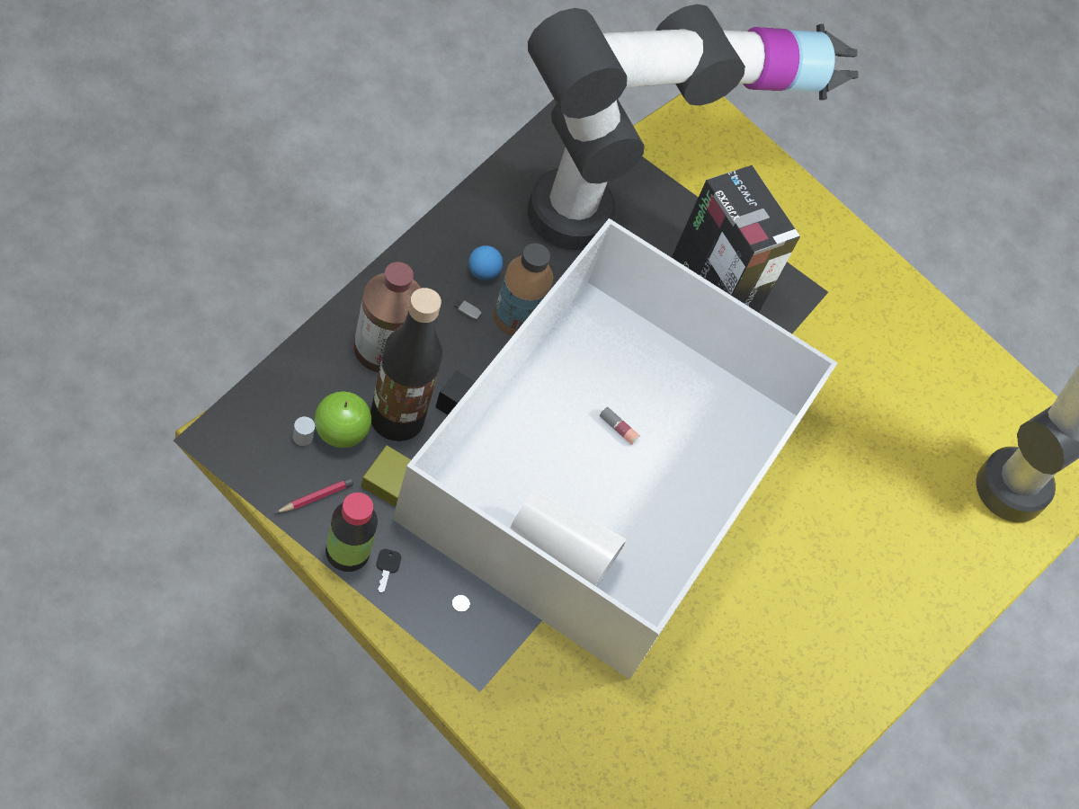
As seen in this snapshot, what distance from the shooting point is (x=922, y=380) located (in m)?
2.06

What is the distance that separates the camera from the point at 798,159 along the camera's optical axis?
3.44 m

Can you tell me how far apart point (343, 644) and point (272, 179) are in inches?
36.17

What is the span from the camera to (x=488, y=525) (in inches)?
67.79

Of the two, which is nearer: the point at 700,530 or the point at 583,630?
the point at 583,630

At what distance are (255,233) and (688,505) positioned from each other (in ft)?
4.72

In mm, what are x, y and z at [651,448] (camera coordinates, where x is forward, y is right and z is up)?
(1932, 125, -50)

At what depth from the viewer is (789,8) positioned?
3.65m

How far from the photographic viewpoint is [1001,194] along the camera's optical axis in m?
3.50

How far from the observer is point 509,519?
1.85 metres

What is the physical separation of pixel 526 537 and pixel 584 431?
17.4 centimetres

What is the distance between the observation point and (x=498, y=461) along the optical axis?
6.189 feet

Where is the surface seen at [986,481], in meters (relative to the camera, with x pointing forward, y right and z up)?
(1.966, 0.508, -0.087)

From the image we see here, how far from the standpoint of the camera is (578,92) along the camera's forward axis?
1.78 meters

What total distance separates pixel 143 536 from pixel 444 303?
1.00 meters

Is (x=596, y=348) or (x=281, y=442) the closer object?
(x=281, y=442)

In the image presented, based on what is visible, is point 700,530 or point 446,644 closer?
point 446,644
